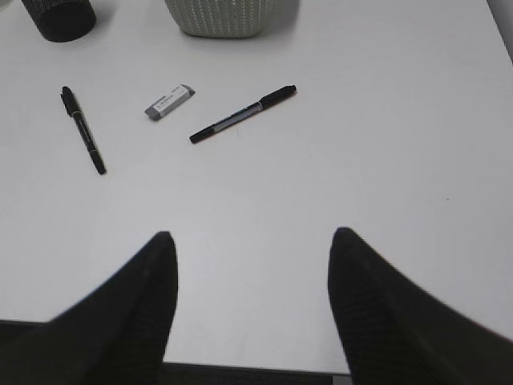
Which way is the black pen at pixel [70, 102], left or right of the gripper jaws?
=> Left, as far as I can tell.
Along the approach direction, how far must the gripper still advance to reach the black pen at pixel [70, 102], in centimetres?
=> 36.0 centimetres or so.
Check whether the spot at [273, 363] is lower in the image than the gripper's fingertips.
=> Yes.
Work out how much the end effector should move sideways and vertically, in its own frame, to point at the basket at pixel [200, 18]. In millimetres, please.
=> Shift 58 millimetres left and 51 millimetres up.
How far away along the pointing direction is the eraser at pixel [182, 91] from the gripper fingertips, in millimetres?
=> About 361 millimetres along the axis.
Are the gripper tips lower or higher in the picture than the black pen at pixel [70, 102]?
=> In the picture, the gripper tips appear lower than the black pen at pixel [70, 102].
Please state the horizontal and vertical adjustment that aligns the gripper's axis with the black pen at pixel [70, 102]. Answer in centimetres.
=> Move 20.6 centimetres left and 3.7 centimetres down.
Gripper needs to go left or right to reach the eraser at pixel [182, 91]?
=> Hmm, left.
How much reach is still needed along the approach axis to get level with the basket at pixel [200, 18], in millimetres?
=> The basket at pixel [200, 18]: 430 millimetres.
